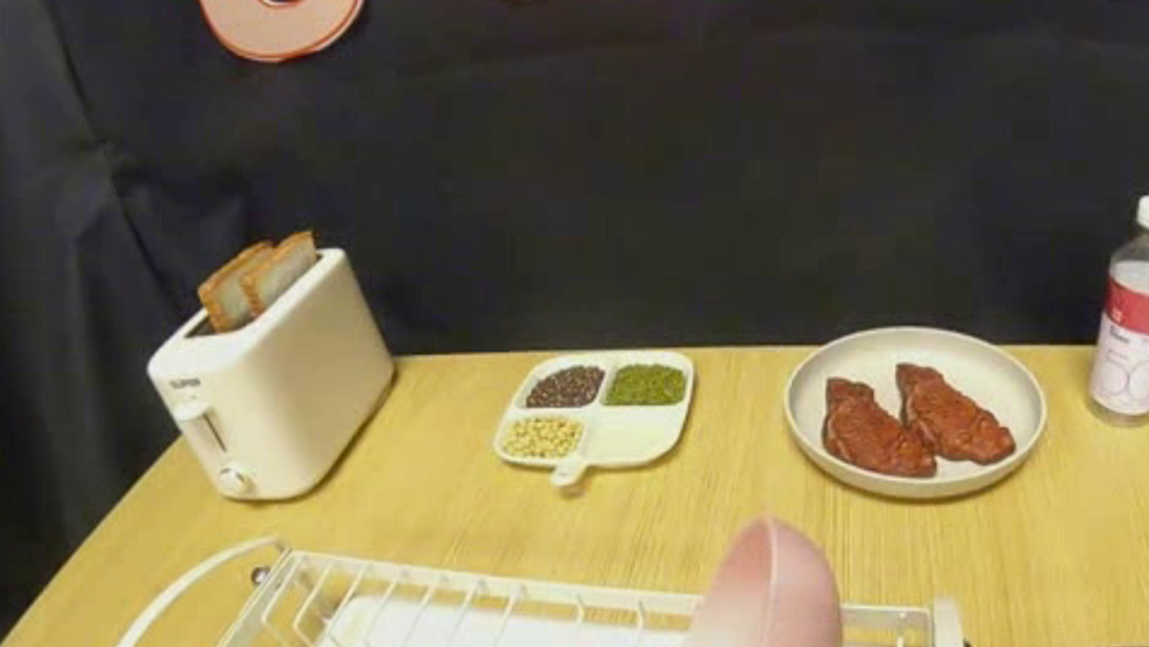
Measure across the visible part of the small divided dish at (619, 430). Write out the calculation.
Physical size ≈ 15.4 cm
Edge pixels: (500, 416), (686, 416)
Apparent size = 686 − 500 = 186 px
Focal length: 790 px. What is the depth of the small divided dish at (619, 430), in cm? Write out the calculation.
Distance from the camera = focal length × physical size ÷ apparent size = 790 × 15.4 ÷ 186 = 65.4 cm
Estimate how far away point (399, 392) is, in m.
0.74
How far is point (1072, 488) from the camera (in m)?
0.48
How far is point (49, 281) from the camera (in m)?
0.77
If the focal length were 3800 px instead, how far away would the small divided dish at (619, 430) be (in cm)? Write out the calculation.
Distance from the camera = focal length × physical size ÷ apparent size = 3800 × 15.4 ÷ 186 = 314.6 cm
